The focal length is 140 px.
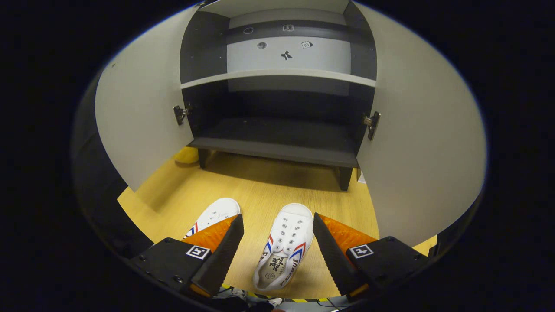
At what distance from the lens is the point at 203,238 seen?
83mm

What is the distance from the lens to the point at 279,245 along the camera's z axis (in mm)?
202

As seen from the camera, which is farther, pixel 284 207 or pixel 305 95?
pixel 305 95

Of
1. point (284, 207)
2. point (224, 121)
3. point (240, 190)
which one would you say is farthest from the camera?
point (224, 121)

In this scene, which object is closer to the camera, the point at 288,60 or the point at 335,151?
the point at 335,151

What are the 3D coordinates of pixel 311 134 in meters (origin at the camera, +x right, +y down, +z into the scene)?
(0.097, -0.079, 0.390)

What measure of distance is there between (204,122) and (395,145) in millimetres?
502

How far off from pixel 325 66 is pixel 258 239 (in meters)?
0.622

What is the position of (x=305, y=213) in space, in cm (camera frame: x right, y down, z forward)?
(5.4, 12.7, 26.0)

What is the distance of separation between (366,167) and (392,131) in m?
0.100

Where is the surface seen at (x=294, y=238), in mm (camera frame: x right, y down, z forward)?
(28, 164, 211)

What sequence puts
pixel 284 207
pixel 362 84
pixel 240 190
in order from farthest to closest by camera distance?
1. pixel 240 190
2. pixel 284 207
3. pixel 362 84

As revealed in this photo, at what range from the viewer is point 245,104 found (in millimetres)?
559

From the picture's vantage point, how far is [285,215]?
0.257 metres

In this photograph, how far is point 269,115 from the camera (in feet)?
1.874

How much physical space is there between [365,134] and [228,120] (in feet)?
1.536

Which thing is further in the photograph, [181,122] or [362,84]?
[181,122]

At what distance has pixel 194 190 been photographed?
1.131 feet

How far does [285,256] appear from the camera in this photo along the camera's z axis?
18.8 cm

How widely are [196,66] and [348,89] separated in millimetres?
553

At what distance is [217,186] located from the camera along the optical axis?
36.5cm

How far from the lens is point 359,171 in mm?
391

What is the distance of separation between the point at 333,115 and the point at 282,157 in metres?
0.358
